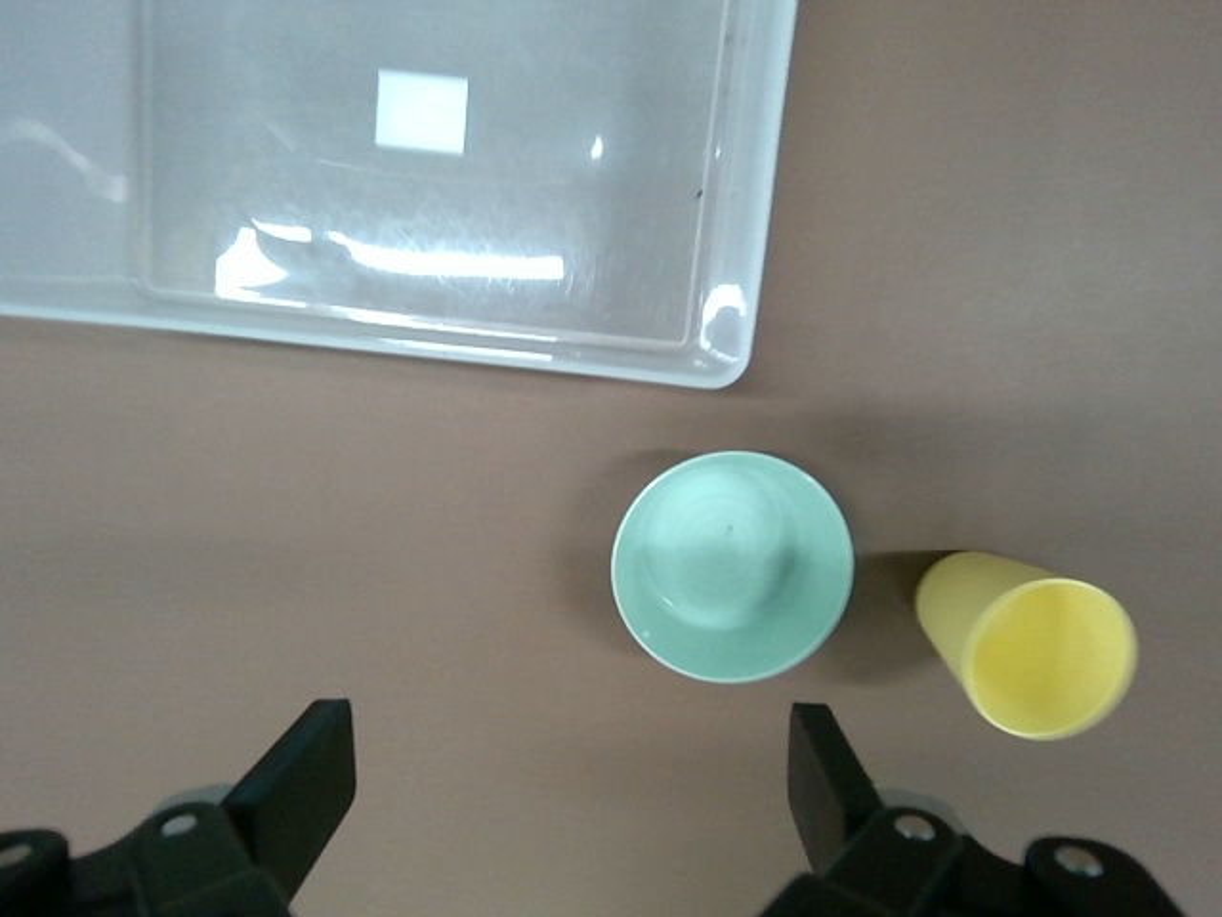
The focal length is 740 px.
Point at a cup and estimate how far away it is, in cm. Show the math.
Position in the image: (1037, 644)
Endpoints: (995, 724), (1045, 569)
Apparent size = √((1045 − 995)² + (724 − 569)²) = 163 px
True size ≈ 7.6 cm
Depth = focal length × true size / apparent size = 740 × 7.6 / 163 = 34.5 cm
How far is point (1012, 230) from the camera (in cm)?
38.1
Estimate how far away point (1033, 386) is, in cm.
39.4
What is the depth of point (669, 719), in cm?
42.2
